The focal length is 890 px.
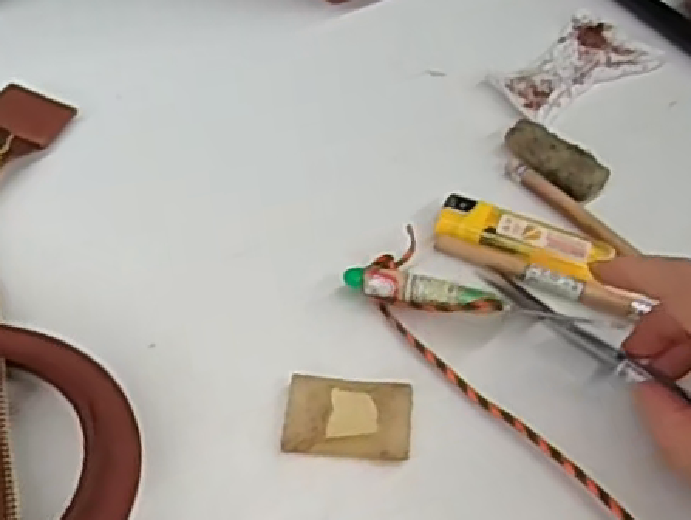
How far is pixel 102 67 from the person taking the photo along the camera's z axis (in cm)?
45.3

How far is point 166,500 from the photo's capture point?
12.91 inches

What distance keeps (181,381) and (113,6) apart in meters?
0.228

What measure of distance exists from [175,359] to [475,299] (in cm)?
11.9

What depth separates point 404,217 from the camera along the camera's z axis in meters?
0.401

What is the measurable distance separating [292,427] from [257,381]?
0.026 meters

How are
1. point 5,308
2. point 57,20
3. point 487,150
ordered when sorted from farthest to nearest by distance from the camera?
point 57,20
point 487,150
point 5,308

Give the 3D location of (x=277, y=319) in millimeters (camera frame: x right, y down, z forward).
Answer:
(-27, 24, 372)

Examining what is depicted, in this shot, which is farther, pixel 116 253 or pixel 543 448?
pixel 116 253

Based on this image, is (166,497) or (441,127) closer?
(166,497)

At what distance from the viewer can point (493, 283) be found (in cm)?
37.8

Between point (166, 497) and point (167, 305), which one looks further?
point (167, 305)

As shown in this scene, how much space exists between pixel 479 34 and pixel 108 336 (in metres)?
0.253

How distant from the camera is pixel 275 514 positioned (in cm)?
32.5

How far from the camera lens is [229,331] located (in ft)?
1.210

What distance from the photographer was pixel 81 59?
1.499ft

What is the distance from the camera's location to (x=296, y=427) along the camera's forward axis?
0.342 meters

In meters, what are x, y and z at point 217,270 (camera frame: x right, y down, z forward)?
(-0.053, 0.004, 0.386)

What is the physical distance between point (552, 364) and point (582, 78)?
17.4 cm

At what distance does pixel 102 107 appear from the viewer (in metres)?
0.435

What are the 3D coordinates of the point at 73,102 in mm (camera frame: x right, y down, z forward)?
(-127, -75, 436)

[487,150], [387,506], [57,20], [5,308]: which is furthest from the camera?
[57,20]

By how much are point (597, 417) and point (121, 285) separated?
7.84 inches
